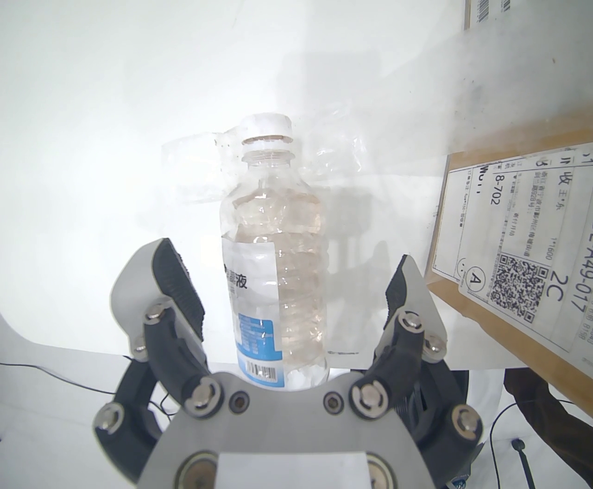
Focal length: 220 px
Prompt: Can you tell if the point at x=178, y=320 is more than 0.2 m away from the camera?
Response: No

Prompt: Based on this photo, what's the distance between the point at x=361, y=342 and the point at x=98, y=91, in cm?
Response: 29.4

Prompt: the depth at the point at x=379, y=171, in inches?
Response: 6.3

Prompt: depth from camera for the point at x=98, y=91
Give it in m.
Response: 0.152

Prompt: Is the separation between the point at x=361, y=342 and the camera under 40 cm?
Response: Yes

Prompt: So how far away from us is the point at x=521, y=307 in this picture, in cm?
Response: 9.8

